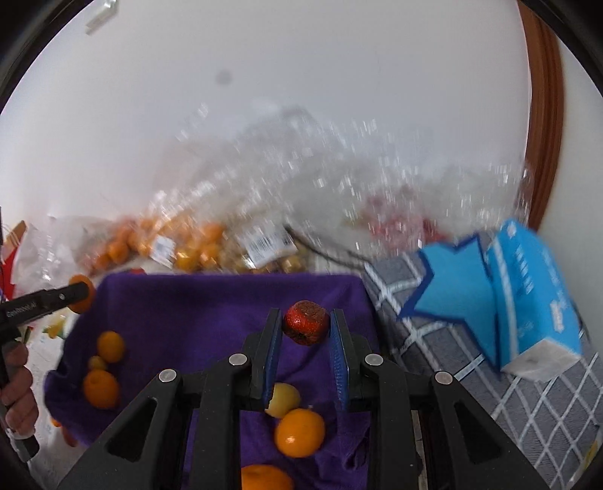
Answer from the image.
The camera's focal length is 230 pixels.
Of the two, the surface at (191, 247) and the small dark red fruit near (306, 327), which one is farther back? The surface at (191, 247) is farther.
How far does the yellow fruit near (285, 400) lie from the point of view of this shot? The yellow fruit near (285, 400) sits about 13.8 centimeters away.
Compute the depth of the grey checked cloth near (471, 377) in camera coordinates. Approximately 11.5 centimeters.
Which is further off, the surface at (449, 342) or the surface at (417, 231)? The surface at (417, 231) is more distant.
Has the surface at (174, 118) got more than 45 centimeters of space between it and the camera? no
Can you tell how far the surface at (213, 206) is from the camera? That's 30.7 centimeters.
